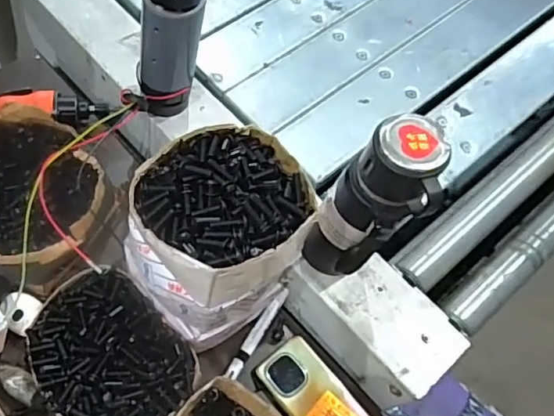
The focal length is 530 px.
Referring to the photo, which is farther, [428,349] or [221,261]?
[428,349]

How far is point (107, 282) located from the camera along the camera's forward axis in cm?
59.8

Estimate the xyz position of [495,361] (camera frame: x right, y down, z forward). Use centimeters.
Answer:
(51.4, 37.6, 145.9)

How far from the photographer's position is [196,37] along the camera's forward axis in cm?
64.7

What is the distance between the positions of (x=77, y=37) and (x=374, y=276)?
54.6cm

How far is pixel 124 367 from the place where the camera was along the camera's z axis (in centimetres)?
55.6

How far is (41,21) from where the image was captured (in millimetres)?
828

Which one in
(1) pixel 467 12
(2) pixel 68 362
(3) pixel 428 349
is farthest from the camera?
(1) pixel 467 12

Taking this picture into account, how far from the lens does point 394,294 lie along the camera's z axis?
0.696m

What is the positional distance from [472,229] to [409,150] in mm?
317

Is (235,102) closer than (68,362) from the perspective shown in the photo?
No

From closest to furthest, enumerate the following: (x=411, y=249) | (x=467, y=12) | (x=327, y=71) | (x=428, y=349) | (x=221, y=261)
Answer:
(x=221, y=261), (x=428, y=349), (x=411, y=249), (x=327, y=71), (x=467, y=12)

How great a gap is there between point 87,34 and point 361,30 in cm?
43.7

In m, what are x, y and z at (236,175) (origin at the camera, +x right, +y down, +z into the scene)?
(-0.041, -0.031, 0.502)

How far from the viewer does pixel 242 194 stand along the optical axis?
0.492 meters

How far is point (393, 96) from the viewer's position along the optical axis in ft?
2.765

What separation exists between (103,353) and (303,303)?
10.61 inches

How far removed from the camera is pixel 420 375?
65.2cm

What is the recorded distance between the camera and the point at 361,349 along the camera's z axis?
66.7cm

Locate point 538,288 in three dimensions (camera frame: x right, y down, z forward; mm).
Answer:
(659, 210, 1580)

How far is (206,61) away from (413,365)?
1.638 ft
